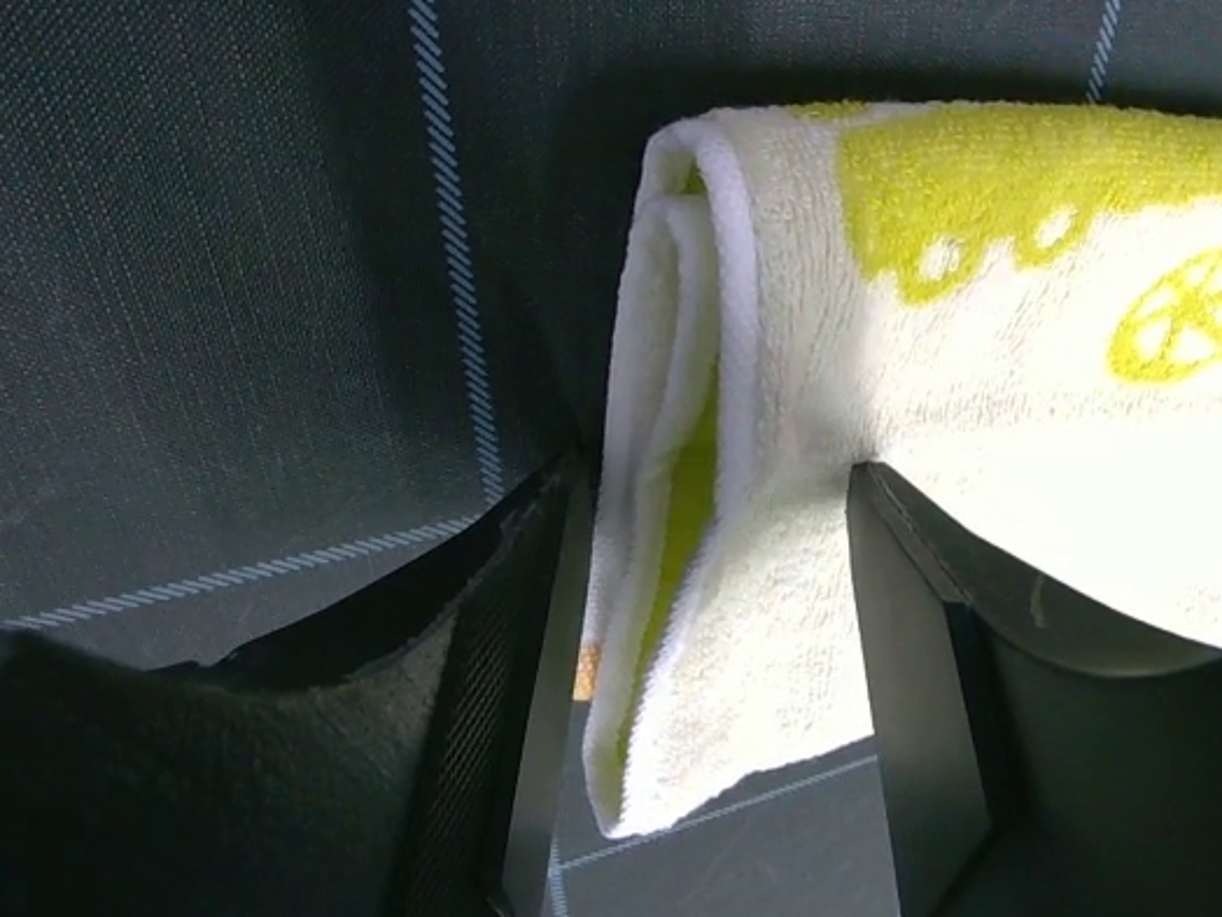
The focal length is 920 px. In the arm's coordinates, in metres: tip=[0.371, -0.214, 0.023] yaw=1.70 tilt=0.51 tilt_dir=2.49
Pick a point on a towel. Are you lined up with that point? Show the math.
Towel: at (1169, 348)
Where the gripper would land: (718, 476)
Gap right in the picture ≈ 0.080 m
Gap up in the picture ≈ 0.013 m
Picture right, in the arm's axes = (cos(yaw), sin(yaw)) = (cos(1.70), sin(1.70)) = (-0.129, 0.992)
Picture up, in the arm's axes = (-sin(yaw), cos(yaw)) = (-0.992, -0.129)
Move = gap right × picture right + gap up × picture up = 0.080 × (-0.129, 0.992) + 0.013 × (-0.992, -0.129) = (-0.023, 0.078) m
New position = tip + move = (0.371, -0.214) + (-0.023, 0.078) = (0.348, -0.136) m
Length of the move = √((-0.023)² + 0.078²) = 0.081 m
Lined up (within 0.02 m)? 0.081 ≥ 0.02, so no
